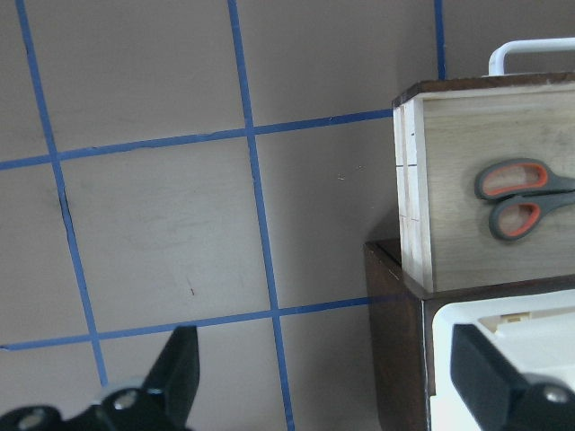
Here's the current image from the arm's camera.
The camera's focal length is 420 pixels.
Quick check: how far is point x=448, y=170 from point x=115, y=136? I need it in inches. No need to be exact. 15 in
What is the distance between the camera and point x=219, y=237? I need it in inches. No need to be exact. 21 in
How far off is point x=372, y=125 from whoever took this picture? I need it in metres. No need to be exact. 0.52 m
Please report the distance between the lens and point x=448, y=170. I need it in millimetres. 406 mm
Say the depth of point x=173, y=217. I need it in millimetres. 528 mm
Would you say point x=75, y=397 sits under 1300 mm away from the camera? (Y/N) Y
